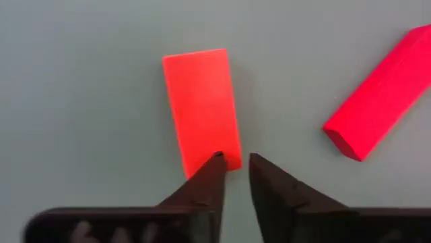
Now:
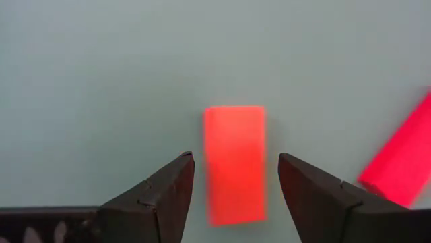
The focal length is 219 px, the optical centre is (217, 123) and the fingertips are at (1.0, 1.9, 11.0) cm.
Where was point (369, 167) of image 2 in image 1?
[335, 114]
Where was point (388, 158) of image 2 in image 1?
[354, 104]
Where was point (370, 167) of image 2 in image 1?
[337, 113]
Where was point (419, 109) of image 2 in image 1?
[394, 52]
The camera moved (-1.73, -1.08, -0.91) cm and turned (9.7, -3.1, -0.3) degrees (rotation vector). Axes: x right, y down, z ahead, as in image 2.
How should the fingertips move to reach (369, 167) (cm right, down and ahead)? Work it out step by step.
Match in image 1: (335, 114)
Lens distortion: small
Without the rotation = (335, 114) rotated by (-9.7, 3.1, 0.3) degrees = (352, 152)
Shift in x = 352 - 369 = -17 px
Pixels from centre = 352 - 217 = 135 px
Depth = (focal length * move right - pixels from centre * move ahead) / shift = (219 * (-1.73) - 135 * (-0.91)) / (-17) = (-378.87 - (-122.85)) / (-17) = -256.02 / (-17) = 15.1 cm
Right of the camera = (x - centre x) * depth / focal length = (369 - 217) * 15.1 / 219 = 10.5 cm
Down from the camera = (y - centre y) * depth / focal length = (167 - 123) * 15.1 / 219 = 3.0 cm
From the fingertips = (right, down, depth) - fingertips = (10.5, 3.0, 15.1) - (1.0, 1.9, 11.0) = (9.5, 1.1, 4.1) cm
Is that point where the fingertips would close? no
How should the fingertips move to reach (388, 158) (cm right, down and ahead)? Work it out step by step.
Match in image 1: (354, 104)
Lens distortion: small
Without the rotation = (354, 104) rotated by (-9.7, 3.1, 0.3) degrees = (371, 142)
Shift in x = 371 - 388 = -17 px
Pixels from centre = 371 - 217 = 154 px
Depth = (focal length * move right - pixels from centre * move ahead) / shift = (219 * (-1.73) - 154 * (-0.91)) / (-17) = (-378.87 - (-140.14)) / (-17) = -238.73 / (-17) = 14.0 cm
Right of the camera ≈ 11.1 cm
Down from the camera ≈ 2.3 cm
From the fingertips = (right, down, depth) - fingertips = (11.1, 2.3, 14.0) - (1.0, 1.9, 11.0) = (10.1, 0.4, 3.0) cm
Is that point where the fingertips would close? no
